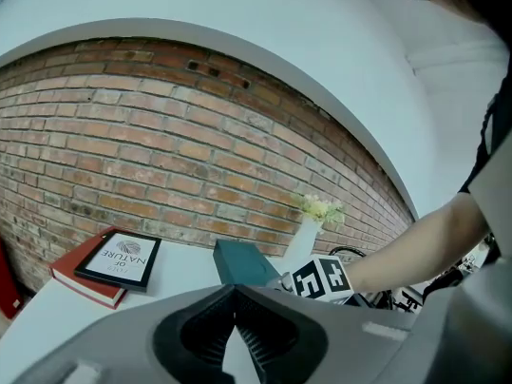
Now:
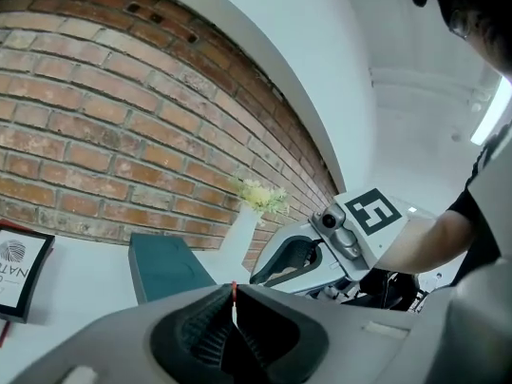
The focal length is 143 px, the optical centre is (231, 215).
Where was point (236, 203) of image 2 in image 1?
[298, 216]
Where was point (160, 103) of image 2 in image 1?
[233, 142]
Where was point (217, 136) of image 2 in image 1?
[278, 161]
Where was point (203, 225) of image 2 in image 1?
[270, 235]
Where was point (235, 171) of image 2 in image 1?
[296, 188]
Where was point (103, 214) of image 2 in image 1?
[195, 225]
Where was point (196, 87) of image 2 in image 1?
[257, 125]
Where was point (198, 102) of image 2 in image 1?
[261, 137]
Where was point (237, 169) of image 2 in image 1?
[298, 186]
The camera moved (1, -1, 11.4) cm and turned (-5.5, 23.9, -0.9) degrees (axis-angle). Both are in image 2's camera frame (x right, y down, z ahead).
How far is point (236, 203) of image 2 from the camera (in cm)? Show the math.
Match in image 1: (298, 216)
Lens distortion: small
Corrected for the turn = (298, 216) rotated by (5.5, -23.9, 0.9) degrees = (234, 203)
Disparity in x = 234 - 236 = -2 px, too small to triangulate
Estimated depth: about 56.8 cm
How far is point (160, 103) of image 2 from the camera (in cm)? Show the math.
Match in image 1: (233, 142)
Lens distortion: too large to triangulate
Estimated depth: about 28.7 cm
